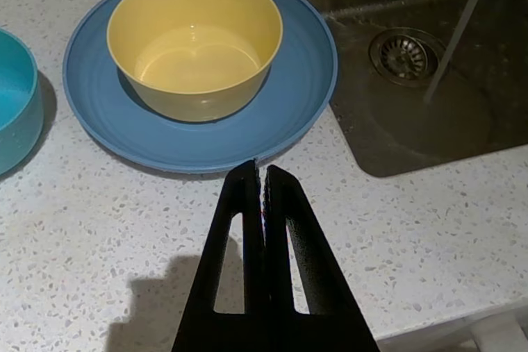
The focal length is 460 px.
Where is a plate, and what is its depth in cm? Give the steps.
Location: (167, 144)
Opposite edges: (63, 70), (336, 70)
Apparent size = 336 - 63 = 273 px
Physical size ≈ 20.1 cm
Depth = focal length × physical size / apparent size = 460 × 20.1 / 273 = 33.9 cm
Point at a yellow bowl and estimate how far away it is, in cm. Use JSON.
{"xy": [194, 28], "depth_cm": 37.8}
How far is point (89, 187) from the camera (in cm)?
32.8
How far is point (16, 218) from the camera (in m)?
0.315
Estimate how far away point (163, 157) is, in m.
0.325
